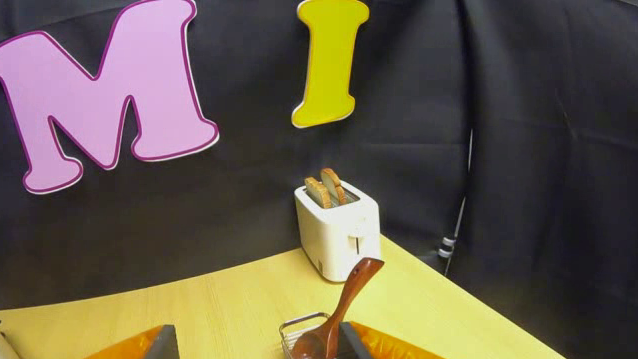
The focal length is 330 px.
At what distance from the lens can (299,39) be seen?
1.837 feet

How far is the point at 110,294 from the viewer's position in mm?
591

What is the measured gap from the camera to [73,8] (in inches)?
12.59

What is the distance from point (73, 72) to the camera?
1.181 feet

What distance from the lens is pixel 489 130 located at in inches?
29.02

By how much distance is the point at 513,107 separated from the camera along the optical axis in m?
0.673

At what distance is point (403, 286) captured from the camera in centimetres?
59.3

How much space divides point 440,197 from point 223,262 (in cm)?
60.4

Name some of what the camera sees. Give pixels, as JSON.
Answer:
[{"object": "wooden spoon", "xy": [338, 309]}]

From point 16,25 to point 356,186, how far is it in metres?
0.813

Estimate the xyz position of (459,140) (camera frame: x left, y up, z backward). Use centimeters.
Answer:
(-38.7, 12.0, -81.3)

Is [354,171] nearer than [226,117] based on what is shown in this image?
No

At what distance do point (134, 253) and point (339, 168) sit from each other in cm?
51.8

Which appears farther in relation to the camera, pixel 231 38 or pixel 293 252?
pixel 293 252

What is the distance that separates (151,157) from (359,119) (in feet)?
1.533

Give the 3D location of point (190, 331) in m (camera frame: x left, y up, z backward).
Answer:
(0.224, -0.321, -0.498)

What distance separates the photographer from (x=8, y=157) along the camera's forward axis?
342 millimetres

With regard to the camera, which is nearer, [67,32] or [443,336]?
[67,32]
